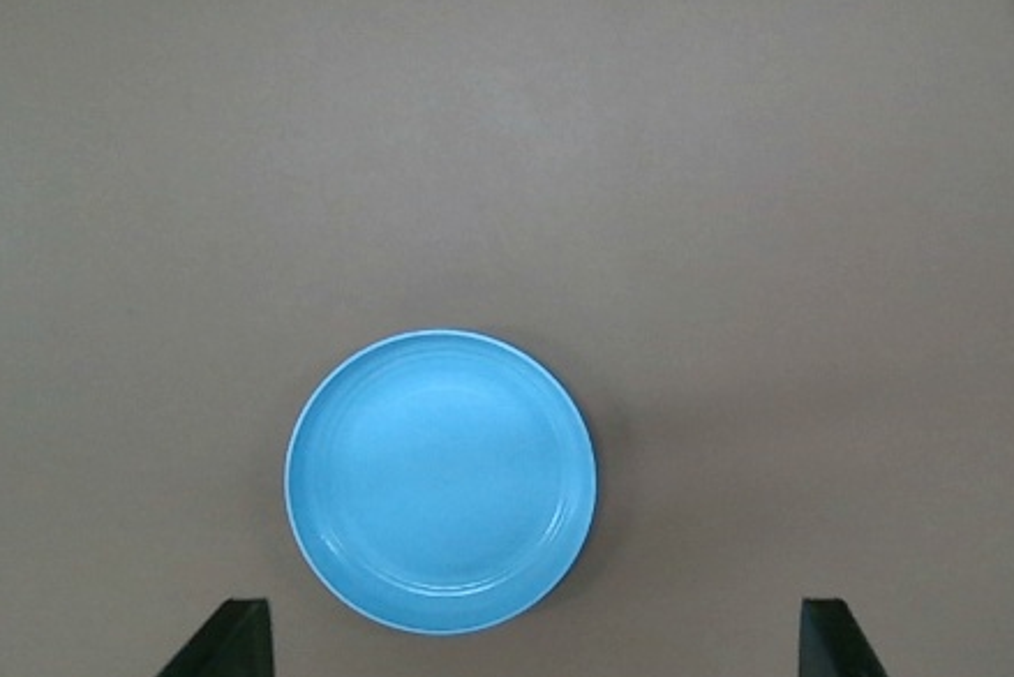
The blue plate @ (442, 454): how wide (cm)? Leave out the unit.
19.7
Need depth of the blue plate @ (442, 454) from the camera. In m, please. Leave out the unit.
0.591
